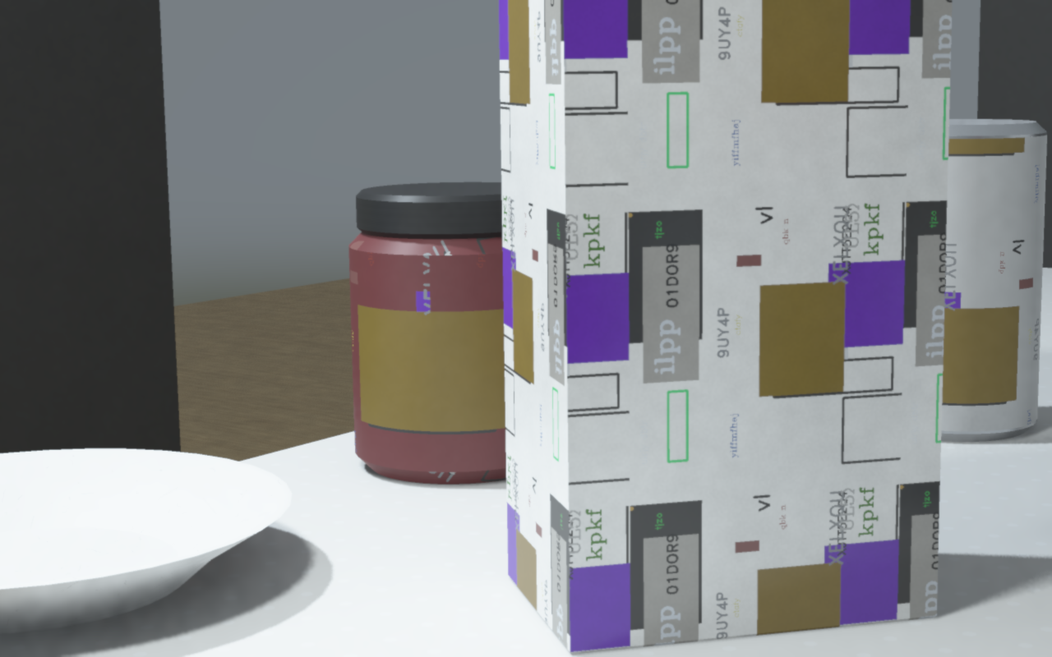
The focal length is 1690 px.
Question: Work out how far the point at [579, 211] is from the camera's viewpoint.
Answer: The depth is 16.1 inches.

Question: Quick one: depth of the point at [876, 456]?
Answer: It's roughly 17.3 inches from the lens.

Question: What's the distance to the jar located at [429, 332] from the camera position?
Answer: 23.1 inches, roughly.

